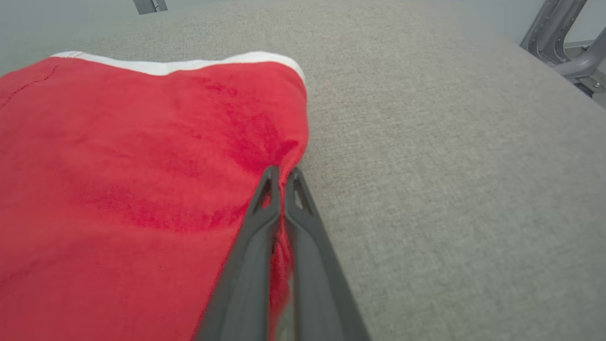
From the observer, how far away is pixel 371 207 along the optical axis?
0.441 ft

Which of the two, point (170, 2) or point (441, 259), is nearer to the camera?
point (441, 259)

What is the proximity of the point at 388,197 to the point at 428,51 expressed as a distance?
155 mm

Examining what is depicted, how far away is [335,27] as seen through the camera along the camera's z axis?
0.815 feet

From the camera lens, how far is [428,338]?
10.5 centimetres

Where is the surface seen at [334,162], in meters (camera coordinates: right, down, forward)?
(0.017, -0.005, 0.149)

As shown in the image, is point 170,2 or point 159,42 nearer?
point 159,42

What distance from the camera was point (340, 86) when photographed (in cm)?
19.1

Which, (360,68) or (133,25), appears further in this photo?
(133,25)

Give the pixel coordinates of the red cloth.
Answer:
(102, 184)

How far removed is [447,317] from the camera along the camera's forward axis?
0.109m

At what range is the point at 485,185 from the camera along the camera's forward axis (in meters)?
0.145

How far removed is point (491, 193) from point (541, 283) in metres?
0.045

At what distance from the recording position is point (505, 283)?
0.382ft

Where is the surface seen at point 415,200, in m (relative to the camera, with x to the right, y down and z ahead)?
(0.056, 0.015, 0.138)

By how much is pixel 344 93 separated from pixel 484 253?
0.122m

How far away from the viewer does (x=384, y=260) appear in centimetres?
12.1

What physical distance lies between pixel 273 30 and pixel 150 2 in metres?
0.471
